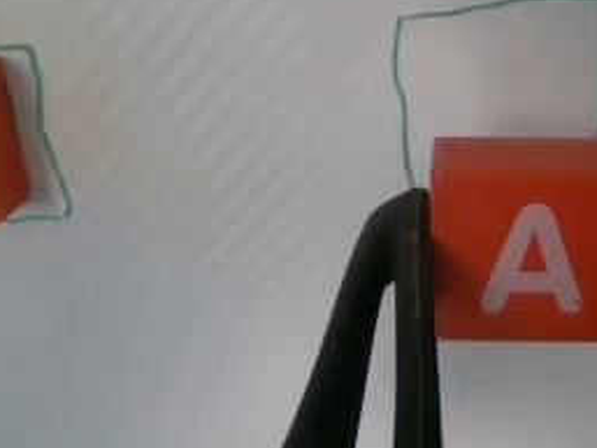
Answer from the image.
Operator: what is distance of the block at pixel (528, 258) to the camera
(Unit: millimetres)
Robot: 107 millimetres.
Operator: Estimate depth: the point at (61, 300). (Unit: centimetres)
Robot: 18.0 centimetres.
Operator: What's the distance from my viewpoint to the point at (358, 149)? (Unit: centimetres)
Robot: 15.5 centimetres.
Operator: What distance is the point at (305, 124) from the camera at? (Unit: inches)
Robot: 6.1 inches.
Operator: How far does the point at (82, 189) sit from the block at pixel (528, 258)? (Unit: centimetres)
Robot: 9.9 centimetres.
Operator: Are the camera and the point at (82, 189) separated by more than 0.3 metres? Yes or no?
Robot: No.
